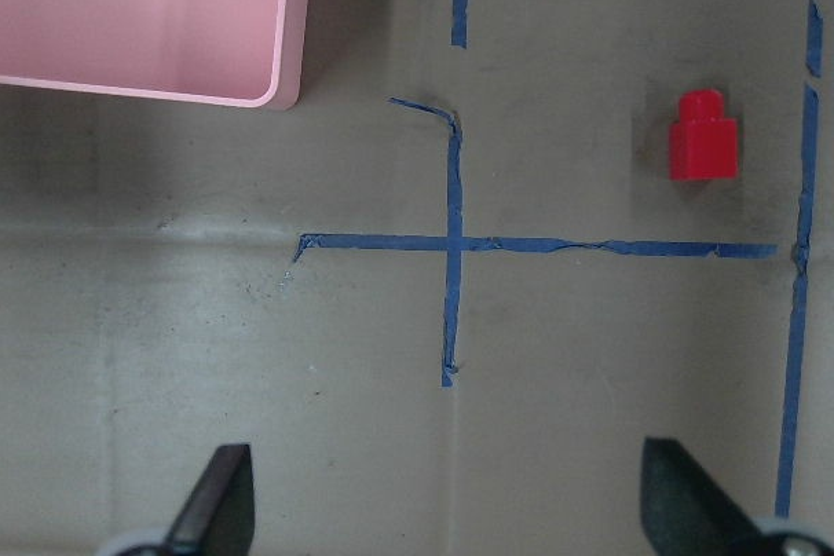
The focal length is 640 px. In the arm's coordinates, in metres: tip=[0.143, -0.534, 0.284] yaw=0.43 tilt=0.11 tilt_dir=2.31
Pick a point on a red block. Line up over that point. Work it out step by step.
Red block: pixel (703, 139)
Going straight down, the gripper lands at: (429, 307)
Error right in the picture ≈ 0.175 m
Error up in the picture ≈ 0.108 m
Picture right, in the arm's axes = (cos(yaw), sin(yaw)) = (cos(0.43), sin(0.43)) = (0.909, 0.417)
Picture up, in the arm's axes = (-sin(yaw), cos(yaw)) = (-0.417, 0.909)
Move = error right * picture right + error up * picture up = 0.175 * (0.909, 0.417) + 0.108 * (-0.417, 0.909) = (0.114, 0.171) m
Target = tip + move = (0.143, -0.534) + (0.114, 0.171) = (0.257, -0.363) m
Length of the move = sqrt(0.114^2 + 0.171^2) = 0.206 m
Lined up before moving (within 0.02 m)? 0.206 >= 0.02, so no
